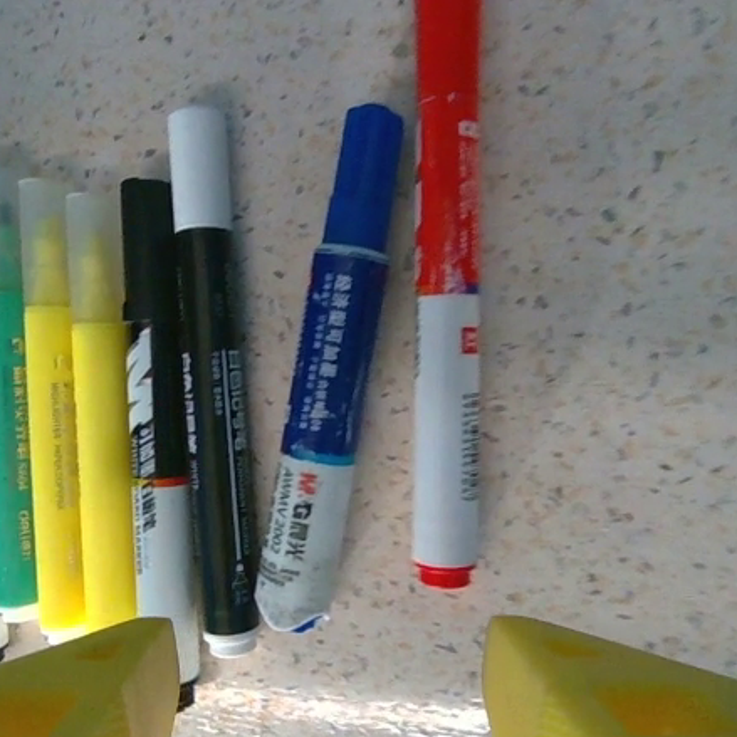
Input: Suppose this photo were printed on window glass so it reads correctly from indoors. Seen from outdoors, is the black-barrelled pen located at <217, 432> to the right or left of the red pen located at <449, 333>? Format: JSON
Output: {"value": "right"}
Input: If the blue cap located at <365, 173> were spun around to face directly away from the black-barrelled pen located at <217, 432>, which side of the picture would it be facing, left or right? Format: JSON
Output: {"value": "right"}
Input: Taking horizontal pixel position as a number rising toward the right, does the red pen located at <449, 333> score higher than the blue pen located at <324, 415>? Format: JSON
Output: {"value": "yes"}
